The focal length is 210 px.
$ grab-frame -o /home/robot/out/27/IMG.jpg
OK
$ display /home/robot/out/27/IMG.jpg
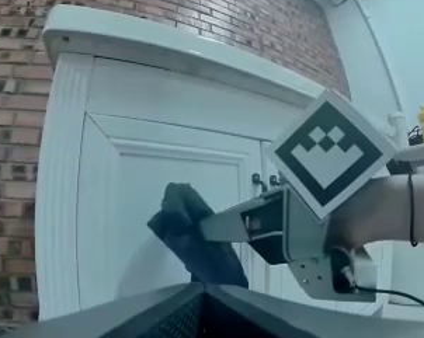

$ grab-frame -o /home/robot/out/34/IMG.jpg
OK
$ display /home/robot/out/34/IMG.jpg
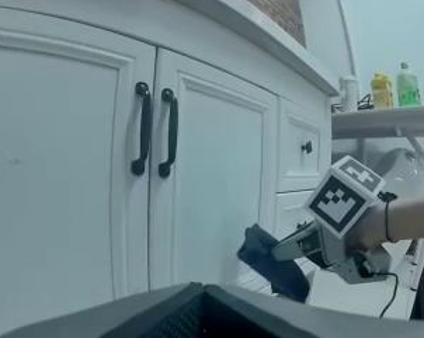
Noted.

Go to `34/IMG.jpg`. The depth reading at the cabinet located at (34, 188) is 0.19 m.
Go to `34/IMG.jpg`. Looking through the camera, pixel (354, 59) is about 1.34 m away.
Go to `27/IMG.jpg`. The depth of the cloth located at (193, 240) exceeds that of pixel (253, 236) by 0.04 m.
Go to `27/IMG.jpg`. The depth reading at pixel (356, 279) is 0.14 m.
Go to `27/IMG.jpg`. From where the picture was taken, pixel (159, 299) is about 0.08 m away.
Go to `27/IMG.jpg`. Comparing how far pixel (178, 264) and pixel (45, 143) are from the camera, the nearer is pixel (45, 143).
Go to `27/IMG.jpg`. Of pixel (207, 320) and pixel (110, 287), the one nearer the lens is pixel (207, 320).
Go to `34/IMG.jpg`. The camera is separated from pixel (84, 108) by 0.22 m.
